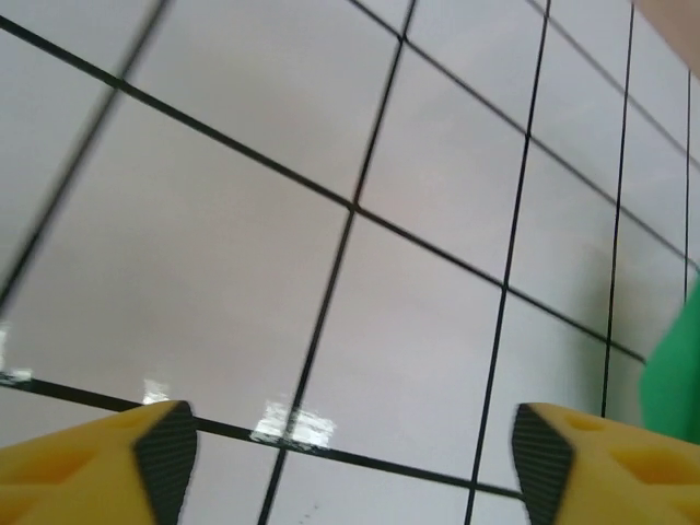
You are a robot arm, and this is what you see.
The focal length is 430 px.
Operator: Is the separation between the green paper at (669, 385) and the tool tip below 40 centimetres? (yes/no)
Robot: Yes.
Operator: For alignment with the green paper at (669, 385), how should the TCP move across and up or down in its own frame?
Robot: Right 15.9 centimetres, then down 7.7 centimetres.
